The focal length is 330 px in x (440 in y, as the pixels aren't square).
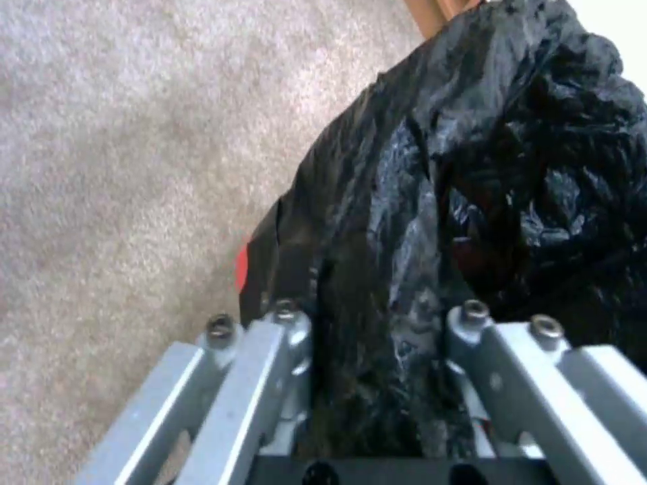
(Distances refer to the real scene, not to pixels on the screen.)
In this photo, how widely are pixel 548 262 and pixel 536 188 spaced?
0.037 metres

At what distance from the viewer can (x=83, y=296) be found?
0.829 ft

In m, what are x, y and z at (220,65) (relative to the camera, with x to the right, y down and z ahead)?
(-0.120, -0.154, 0.379)

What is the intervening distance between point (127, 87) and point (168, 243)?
121 millimetres

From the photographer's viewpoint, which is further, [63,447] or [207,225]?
[207,225]

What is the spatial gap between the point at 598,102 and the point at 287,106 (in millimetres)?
326

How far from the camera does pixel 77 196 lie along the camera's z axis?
0.871 feet

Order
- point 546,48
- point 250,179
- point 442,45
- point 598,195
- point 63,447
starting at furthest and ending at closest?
point 250,179, point 63,447, point 598,195, point 546,48, point 442,45

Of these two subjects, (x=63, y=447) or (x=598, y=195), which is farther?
(x=63, y=447)

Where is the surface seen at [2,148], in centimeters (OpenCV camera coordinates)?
(-24.2, -5.3, 24.5)

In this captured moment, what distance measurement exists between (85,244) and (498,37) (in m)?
0.300

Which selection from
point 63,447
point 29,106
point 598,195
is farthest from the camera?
point 29,106

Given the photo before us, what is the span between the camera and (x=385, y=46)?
0.607m

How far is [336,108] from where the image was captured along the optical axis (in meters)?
0.485

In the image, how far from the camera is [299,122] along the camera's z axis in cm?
43.3

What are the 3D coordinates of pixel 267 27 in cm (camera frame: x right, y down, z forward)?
(-7.6, -21.5, 43.9)

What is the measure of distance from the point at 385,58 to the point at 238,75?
315 mm

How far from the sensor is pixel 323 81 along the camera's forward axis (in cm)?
48.0

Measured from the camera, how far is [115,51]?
1.021 ft

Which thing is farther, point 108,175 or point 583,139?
point 108,175

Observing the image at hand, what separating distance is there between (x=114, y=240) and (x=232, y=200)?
11.3cm

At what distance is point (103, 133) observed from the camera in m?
0.288

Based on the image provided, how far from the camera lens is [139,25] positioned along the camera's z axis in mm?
332
